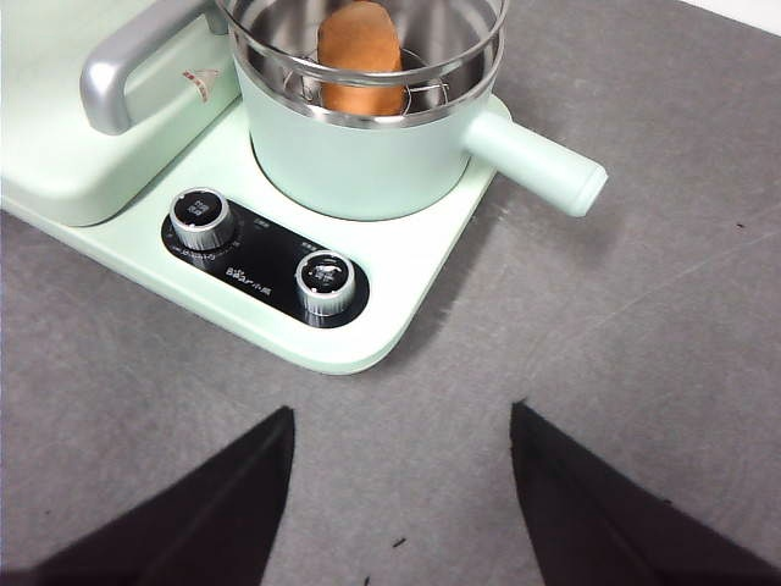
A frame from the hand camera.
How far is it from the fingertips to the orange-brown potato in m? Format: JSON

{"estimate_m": 0.256}

